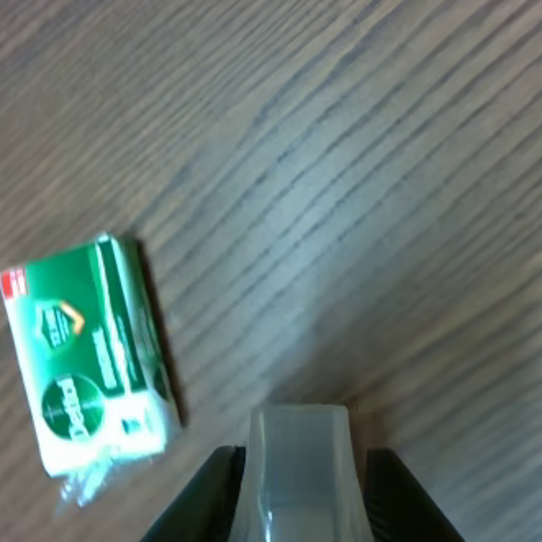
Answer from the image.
(1) What's the green packet's width?
(A) 56 millimeters (B) 106 millimeters
Solution: (A)
(2) Measure the green packet for me, longest side.
(A) 85 millimeters (B) 143 millimeters
Solution: (A)
